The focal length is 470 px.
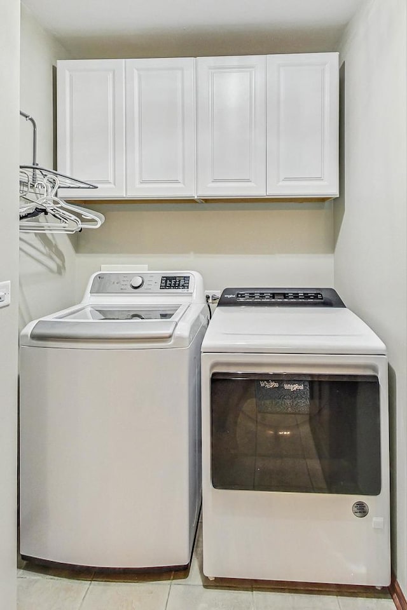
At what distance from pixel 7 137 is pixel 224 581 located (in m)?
1.75

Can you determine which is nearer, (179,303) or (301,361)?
(301,361)

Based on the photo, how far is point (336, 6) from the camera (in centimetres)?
210

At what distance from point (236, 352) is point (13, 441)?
2.66ft

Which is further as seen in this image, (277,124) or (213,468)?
(277,124)

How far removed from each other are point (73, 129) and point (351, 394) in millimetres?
1851

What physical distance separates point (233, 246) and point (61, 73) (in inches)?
49.9

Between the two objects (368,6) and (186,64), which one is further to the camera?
(186,64)

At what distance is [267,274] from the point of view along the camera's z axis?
2693 mm

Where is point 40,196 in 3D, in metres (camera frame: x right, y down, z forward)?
(-0.77, -0.51, 2.21)

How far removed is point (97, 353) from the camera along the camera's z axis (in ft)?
5.74

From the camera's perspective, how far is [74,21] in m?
2.25

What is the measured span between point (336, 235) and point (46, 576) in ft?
6.98

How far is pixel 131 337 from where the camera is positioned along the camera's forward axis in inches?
68.4

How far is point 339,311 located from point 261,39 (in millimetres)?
1464

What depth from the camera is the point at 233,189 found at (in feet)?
7.77

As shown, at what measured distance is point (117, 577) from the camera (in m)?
1.83

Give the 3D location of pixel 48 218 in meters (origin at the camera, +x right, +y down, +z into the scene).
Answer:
(-0.79, -0.44, 2.39)

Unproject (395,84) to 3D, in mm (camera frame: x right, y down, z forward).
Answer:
(680, -781, 1659)

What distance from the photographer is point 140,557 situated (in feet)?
5.88

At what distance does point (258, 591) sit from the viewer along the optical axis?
1763mm
